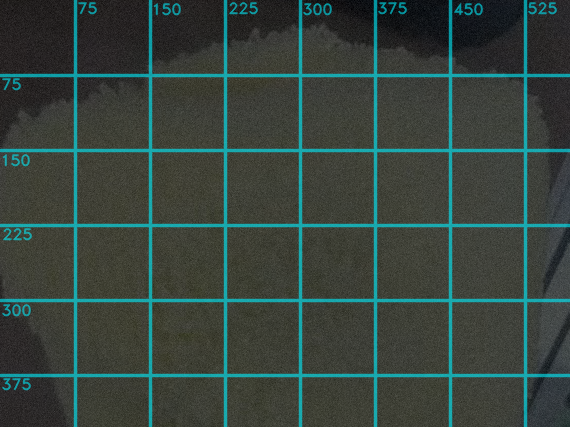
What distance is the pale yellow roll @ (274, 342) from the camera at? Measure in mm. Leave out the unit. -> 80
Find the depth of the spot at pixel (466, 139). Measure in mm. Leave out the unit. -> 78
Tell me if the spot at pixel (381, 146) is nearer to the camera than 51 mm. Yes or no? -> No
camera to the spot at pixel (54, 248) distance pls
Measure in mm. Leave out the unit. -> 81
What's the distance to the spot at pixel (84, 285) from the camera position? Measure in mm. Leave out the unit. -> 80
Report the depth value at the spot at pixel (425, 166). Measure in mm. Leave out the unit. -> 76
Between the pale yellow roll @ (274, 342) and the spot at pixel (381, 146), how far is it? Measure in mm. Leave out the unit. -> 24
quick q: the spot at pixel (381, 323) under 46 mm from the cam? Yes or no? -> No
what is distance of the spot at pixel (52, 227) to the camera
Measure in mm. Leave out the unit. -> 81
